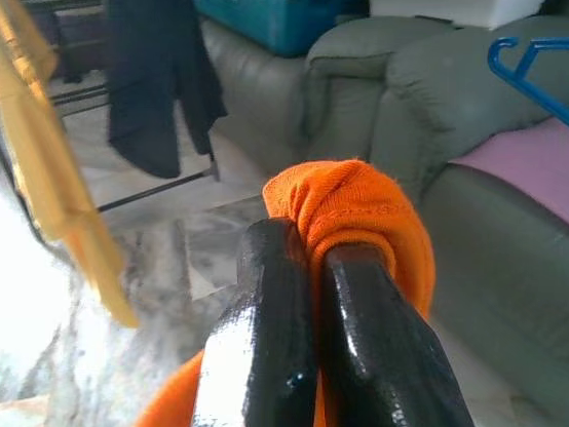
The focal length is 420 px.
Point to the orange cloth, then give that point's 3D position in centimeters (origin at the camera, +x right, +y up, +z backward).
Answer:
[352, 212], at (1.3, 0.0, -8.3)

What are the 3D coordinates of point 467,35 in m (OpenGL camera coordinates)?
(0.369, 0.359, -0.843)

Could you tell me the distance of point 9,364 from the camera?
2.898ft

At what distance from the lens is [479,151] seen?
0.742 m

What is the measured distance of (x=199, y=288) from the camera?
1.045m

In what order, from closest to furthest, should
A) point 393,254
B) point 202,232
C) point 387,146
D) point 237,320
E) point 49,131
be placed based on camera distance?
point 237,320
point 393,254
point 49,131
point 387,146
point 202,232

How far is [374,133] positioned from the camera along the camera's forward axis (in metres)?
0.898

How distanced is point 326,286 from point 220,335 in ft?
0.067

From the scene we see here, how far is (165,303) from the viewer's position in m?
1.008

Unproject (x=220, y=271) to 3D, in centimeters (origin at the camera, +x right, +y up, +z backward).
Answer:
(-16.8, -15.1, -108.7)

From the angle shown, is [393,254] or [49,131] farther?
[49,131]

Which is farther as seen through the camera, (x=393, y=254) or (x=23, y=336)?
(x=23, y=336)

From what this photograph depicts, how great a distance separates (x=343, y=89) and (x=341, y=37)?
0.109 metres

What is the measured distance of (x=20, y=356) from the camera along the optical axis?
89.8cm

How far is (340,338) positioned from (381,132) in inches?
33.69

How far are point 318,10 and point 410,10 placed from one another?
0.209 meters

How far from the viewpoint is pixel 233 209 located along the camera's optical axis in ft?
4.153

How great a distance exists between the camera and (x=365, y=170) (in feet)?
0.295
